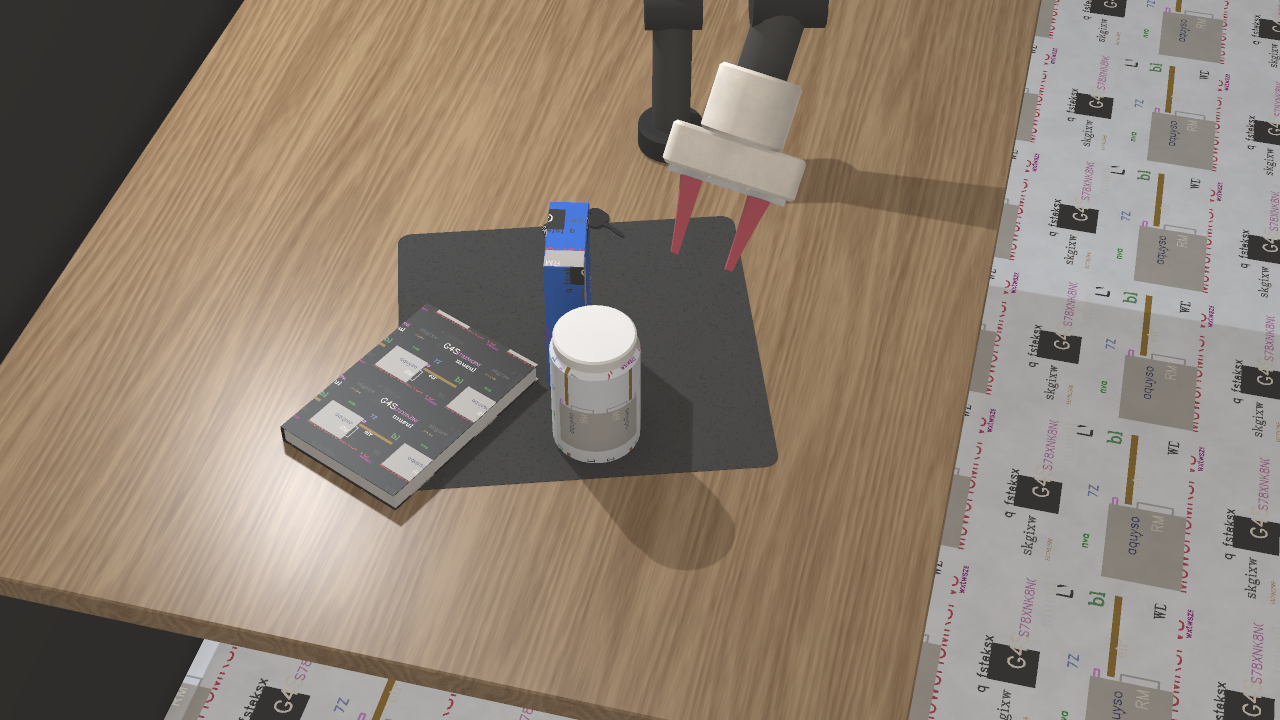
the jar at column 595, row 384 z distance from camera (centimeters) = 184
the book at column 410, row 405/the spot at pixel column 158, row 162 closer to camera = book at column 410, row 405
the key at column 601, row 220 vs the spot at pixel column 970, row 557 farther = spot at pixel column 970, row 557
the spot at pixel column 402, row 408 distance to camera (centimeters) = 194
lens-to-spot at pixel column 436, row 406 distance (centimeters) = 195
